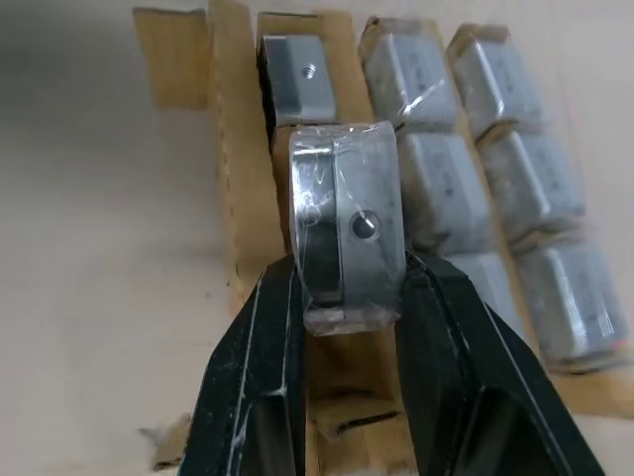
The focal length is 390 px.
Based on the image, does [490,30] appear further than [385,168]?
Yes

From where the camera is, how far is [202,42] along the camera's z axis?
0.148 m

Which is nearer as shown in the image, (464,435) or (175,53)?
(464,435)

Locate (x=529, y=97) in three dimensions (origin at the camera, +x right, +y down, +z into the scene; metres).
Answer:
(0.092, -0.059, 0.164)

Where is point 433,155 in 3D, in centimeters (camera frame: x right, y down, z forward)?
(4.4, -3.0, 14.1)

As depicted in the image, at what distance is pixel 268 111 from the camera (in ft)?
0.468

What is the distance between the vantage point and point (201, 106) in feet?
0.565

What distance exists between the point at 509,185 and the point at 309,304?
11.2 centimetres

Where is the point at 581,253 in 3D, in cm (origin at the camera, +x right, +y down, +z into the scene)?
(10.1, 0.6, 14.5)

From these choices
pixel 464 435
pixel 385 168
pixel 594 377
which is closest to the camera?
pixel 464 435

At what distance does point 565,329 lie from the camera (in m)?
0.138

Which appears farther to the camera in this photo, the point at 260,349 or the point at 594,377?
the point at 594,377

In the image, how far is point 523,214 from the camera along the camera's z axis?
15.1 cm

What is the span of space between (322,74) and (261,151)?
0.125ft

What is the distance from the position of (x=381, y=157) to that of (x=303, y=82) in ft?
0.240

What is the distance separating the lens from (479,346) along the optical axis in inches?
2.40

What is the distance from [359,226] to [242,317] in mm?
30

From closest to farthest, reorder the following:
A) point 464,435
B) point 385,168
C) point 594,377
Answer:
point 464,435 < point 385,168 < point 594,377

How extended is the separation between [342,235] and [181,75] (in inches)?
4.56

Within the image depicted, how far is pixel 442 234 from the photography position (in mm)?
134

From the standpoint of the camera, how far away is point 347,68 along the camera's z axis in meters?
0.158

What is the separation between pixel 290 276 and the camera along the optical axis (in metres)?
0.082

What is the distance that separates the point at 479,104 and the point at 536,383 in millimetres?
137
